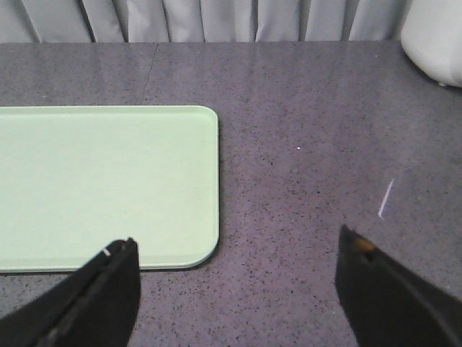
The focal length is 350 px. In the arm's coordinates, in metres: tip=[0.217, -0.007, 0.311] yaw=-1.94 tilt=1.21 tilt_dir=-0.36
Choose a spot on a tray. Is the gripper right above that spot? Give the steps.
Tray: at (101, 183)
Spot straight below the gripper: below the picture
Offset right in the picture ≈ -0.161 m
Offset up in the picture ≈ 0.234 m
Picture right, in the arm's axes = (cos(yaw), sin(yaw)) = (cos(-1.94), sin(-1.94)) = (-0.361, -0.933)
Picture up, in the arm's axes = (-sin(yaw), cos(yaw)) = (0.933, -0.361)
Move = offset right × picture right + offset up × picture up = -0.161 × (-0.361, -0.933) + 0.234 × (0.933, -0.361) = (0.276, 0.066) m
New position = tip + move = (0.217, -0.007) + (0.276, 0.066) = (0.493, 0.059) m
Length of the move = √(0.276² + 0.066²) = 0.284 m
Lined up (within 0.02 m)? 0.284 ≥ 0.02, so no
